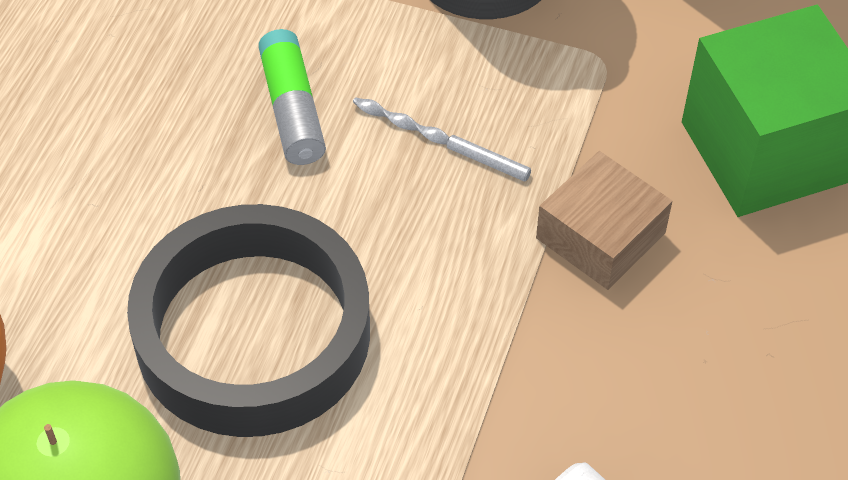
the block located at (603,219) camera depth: 0.68 m.
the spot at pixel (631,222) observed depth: 0.68 m.
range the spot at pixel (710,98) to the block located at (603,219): 0.07 m.
